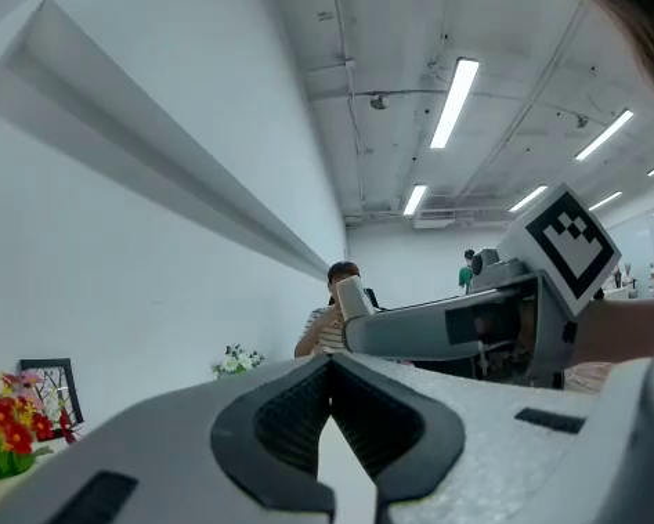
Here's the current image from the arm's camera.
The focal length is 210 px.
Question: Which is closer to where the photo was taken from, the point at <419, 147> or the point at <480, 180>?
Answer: the point at <419, 147>

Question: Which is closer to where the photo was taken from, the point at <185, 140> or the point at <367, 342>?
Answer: the point at <367, 342>

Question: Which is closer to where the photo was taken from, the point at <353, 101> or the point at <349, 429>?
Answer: the point at <349, 429>

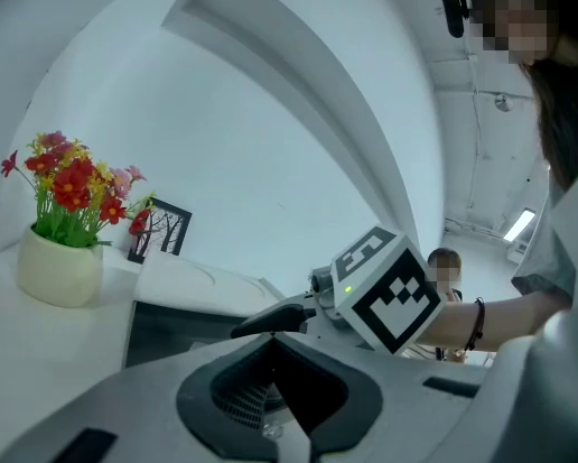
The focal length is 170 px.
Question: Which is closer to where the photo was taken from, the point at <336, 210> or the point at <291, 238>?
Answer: the point at <291, 238>

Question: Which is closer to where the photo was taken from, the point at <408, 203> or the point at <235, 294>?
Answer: the point at <235, 294>

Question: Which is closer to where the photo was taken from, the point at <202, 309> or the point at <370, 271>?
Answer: the point at <370, 271>

